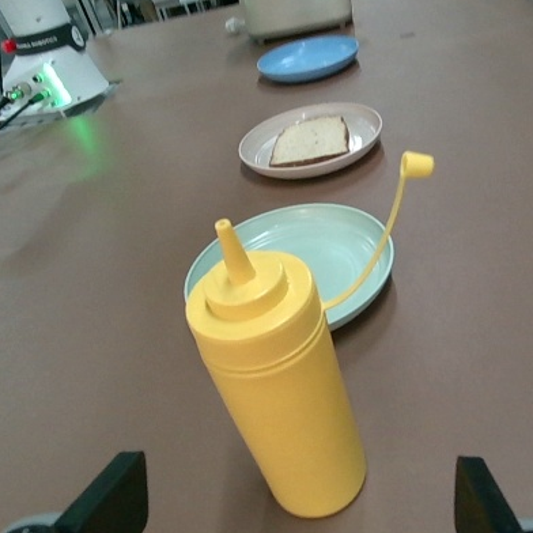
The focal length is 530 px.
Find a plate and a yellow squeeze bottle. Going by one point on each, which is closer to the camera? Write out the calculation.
Plate: at (362, 120), depth ≈ 74.1 cm
Yellow squeeze bottle: at (257, 321), depth ≈ 22.2 cm
Compare the depths: 22.2 < 74.1
Closer to the camera: yellow squeeze bottle
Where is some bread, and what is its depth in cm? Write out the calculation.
Position in the image: (320, 138)
Opposite edges: (271, 151), (348, 131)
Apparent span = √((348 − 271)² + (151 − 131)²) = 80 px
Physical span ≈ 10.7 cm
Depth = focal length × physical span / apparent span = 530 × 10.7 / 80 = 70.9 cm
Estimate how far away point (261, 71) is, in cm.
98.2
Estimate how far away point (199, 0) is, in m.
2.26
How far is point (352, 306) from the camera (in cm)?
44.0
